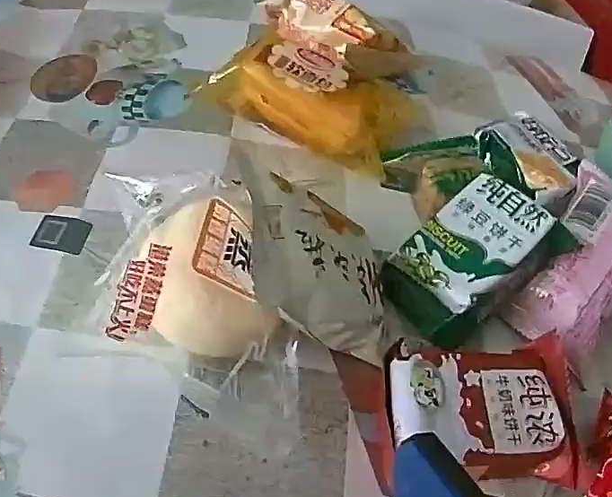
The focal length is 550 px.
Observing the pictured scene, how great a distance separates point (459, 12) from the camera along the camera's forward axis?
0.45 meters

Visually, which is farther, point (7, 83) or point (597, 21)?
point (597, 21)

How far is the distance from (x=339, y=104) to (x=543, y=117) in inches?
7.69

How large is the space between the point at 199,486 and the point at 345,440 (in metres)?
0.05

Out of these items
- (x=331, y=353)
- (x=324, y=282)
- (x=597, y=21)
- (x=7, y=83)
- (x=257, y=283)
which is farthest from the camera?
(x=597, y=21)

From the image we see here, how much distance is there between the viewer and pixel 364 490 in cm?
17.8

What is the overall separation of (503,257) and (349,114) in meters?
0.10

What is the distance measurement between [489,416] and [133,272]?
0.423 ft

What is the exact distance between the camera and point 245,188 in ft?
0.62

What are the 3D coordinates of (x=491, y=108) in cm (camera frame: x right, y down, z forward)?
(13.5, -9.7, 36.8)

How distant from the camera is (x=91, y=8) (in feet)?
1.22

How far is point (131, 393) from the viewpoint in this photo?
0.609 feet

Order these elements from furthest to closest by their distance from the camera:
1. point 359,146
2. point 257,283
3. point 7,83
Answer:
point 7,83 > point 359,146 > point 257,283

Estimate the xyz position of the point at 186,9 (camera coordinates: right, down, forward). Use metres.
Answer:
(-0.081, -0.181, 0.382)

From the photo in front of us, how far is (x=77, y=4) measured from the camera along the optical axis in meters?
0.38

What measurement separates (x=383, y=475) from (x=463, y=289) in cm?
7.4

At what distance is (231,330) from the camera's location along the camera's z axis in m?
0.18

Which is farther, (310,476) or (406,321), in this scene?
(406,321)

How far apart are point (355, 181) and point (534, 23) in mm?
309

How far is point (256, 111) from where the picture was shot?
29.2 cm

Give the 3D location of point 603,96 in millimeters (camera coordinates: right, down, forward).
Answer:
(269, -131, 422)

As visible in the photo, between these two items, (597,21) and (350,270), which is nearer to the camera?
(350,270)

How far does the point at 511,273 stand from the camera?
0.21 meters
